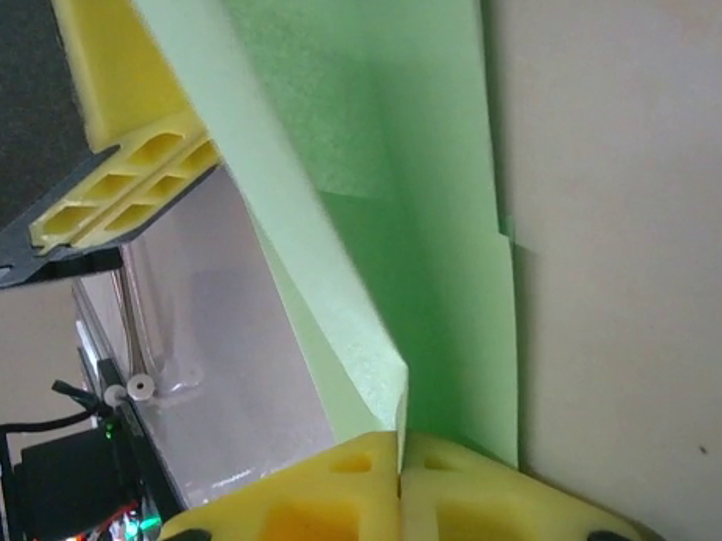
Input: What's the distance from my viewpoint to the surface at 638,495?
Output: Somewhere near 0.066 m.
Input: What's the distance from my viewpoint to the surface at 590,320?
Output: Somewhere near 0.067 m.
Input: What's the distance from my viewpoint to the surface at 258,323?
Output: Somewhere near 0.166 m.
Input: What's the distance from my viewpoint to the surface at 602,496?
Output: Somewhere near 0.071 m.
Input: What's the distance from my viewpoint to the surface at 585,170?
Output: Somewhere near 0.064 m.
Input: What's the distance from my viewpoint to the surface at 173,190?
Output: Somewhere near 0.151 m.
